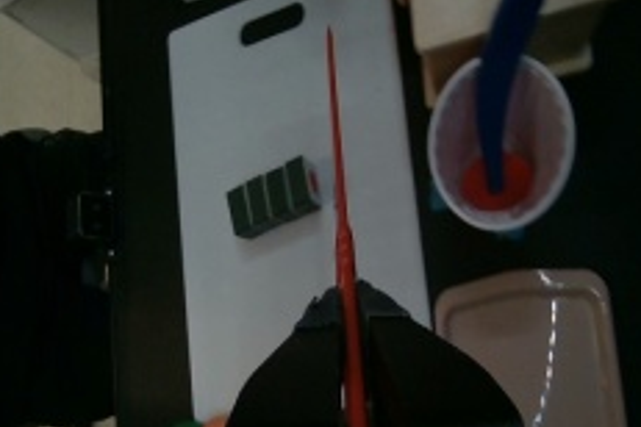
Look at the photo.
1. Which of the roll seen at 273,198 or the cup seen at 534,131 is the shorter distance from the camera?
the cup
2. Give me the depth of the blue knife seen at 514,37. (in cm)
29.6cm
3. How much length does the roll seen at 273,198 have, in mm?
91mm
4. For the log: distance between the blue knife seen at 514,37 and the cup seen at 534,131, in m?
0.080m
